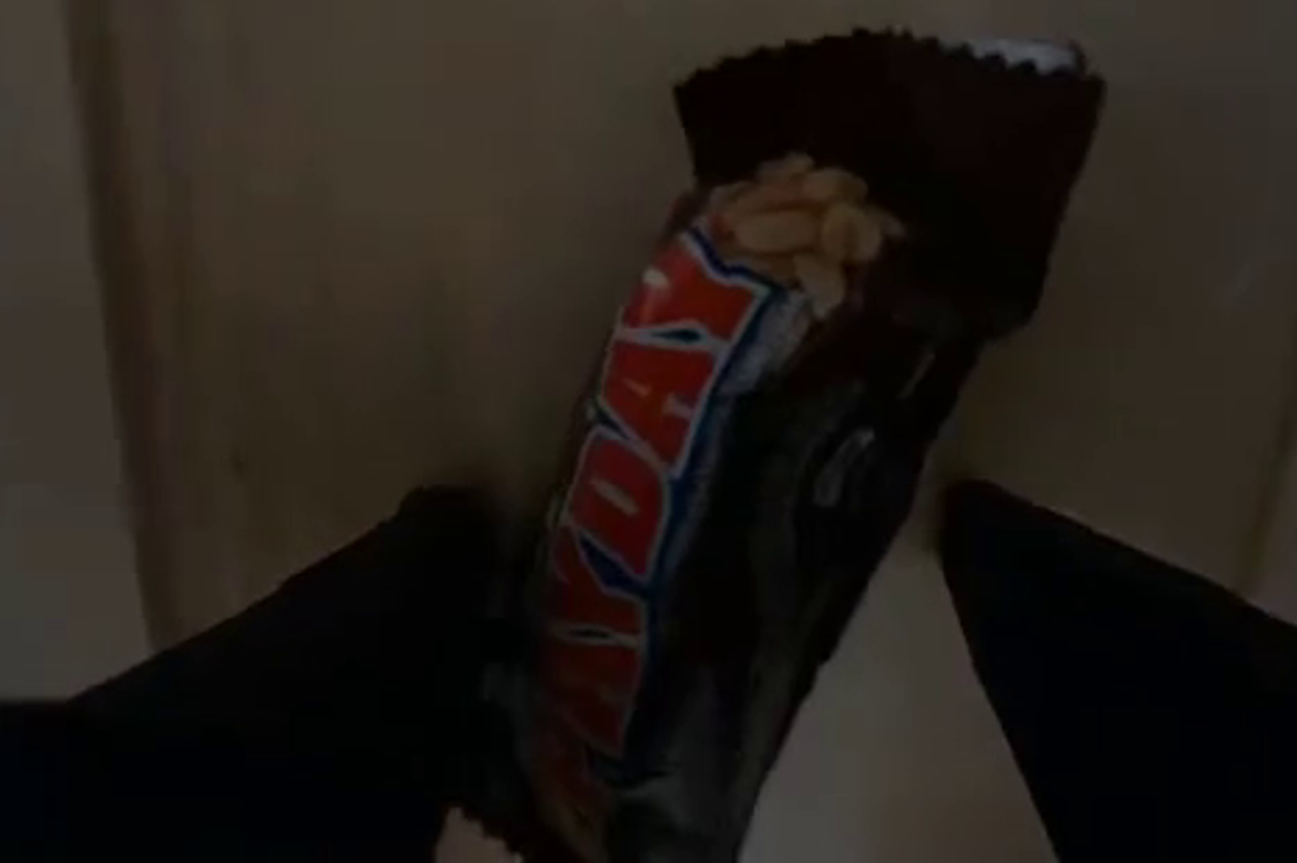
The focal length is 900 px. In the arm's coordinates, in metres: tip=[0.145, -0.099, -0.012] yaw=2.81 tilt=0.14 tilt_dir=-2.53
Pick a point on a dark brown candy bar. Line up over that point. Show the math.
Dark brown candy bar: pixel (772, 391)
Going straight down, the gripper lands at: (734, 527)
Offset right in the image ≈ -0.001 m
Offset up in the image ≈ 0.023 m
Image right, in the arm's axes = (cos(yaw), sin(yaw)) = (cos(2.81), sin(2.81)) = (-0.946, 0.326)
Image up, in the arm's axes = (-sin(yaw), cos(yaw)) = (-0.326, -0.946)
Move = offset right × image right + offset up × image up = -0.001 × (-0.946, 0.326) + 0.023 × (-0.326, -0.946) = (-0.007, -0.022) m
New position = tip + move = (0.145, -0.099) + (-0.007, -0.022) = (0.138, -0.121) m
Length of the move = √((-0.007)² + (-0.022)²) = 0.023 m
Already lined up (within 0.02 m)? 0.023 ≥ 0.02, so no
